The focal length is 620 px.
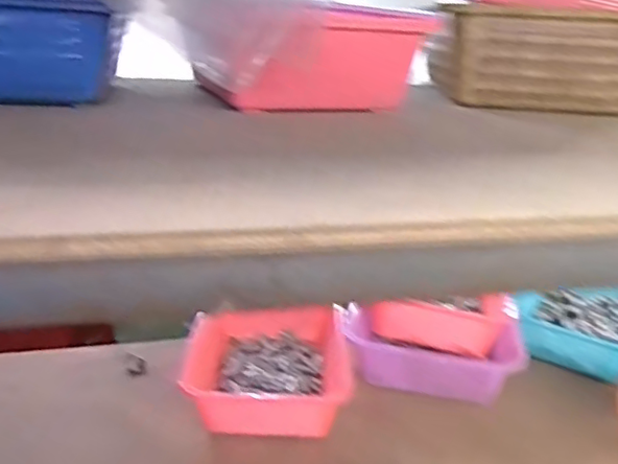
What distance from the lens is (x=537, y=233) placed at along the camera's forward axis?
0.902ft

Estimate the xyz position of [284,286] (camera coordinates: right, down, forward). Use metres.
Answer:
(-0.010, 0.023, 0.261)

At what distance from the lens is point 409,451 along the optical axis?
0.676 meters

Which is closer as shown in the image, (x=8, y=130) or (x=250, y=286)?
(x=250, y=286)

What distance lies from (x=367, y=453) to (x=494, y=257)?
458 mm

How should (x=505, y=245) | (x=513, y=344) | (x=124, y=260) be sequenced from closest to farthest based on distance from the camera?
(x=124, y=260) < (x=505, y=245) < (x=513, y=344)

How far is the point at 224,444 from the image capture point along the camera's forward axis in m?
0.663

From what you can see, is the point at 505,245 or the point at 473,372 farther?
the point at 473,372

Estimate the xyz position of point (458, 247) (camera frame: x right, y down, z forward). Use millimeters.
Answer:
(64, 6, 266)

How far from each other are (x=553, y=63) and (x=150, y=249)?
527 mm

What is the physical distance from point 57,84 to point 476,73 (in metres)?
0.397

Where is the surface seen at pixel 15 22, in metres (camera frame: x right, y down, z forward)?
(-0.235, -0.167, 0.496)

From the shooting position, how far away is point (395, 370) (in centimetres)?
78.2

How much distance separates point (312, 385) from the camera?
77.4 centimetres

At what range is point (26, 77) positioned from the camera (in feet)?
1.721

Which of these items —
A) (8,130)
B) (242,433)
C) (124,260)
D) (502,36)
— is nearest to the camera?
(124,260)

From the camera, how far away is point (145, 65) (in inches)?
37.22

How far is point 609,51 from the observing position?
24.52 inches

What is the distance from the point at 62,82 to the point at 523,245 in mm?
424

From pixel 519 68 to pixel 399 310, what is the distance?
0.322m

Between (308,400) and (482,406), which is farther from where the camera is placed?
(482,406)

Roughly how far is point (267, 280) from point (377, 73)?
0.331 metres

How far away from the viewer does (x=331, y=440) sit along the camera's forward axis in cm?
68.5
